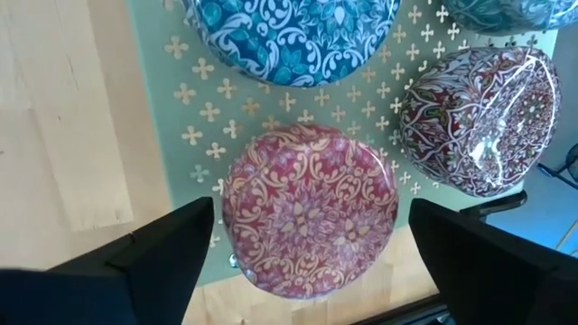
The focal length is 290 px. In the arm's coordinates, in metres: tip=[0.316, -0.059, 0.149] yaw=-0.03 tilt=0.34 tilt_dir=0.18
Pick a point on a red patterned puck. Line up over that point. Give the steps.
Red patterned puck: at (312, 209)
Spot straight below the gripper: (315, 210)
Error right in the picture ≈ -0.007 m
Error up in the picture ≈ 0.008 m
Picture right, in the arm's axes = (cos(yaw), sin(yaw)) = (cos(-0.03), sin(-0.03)) = (1.000, -0.030)
Picture up, in the arm's axes = (-sin(yaw), cos(yaw)) = (0.030, 1.000)
Move = error right * picture right + error up * picture up = -0.007 * (1.000, -0.030) + 0.008 * (0.030, 1.000) = (-0.007, 0.008) m
Goal = tip + move = (0.316, -0.059) + (-0.007, 0.008) = (0.309, -0.051) m
Distance to move = sqrt((-0.007)^2 + 0.008^2) = 0.011 m
Lined up already (within 0.02 m)? 0.011 < 0.02, so yes
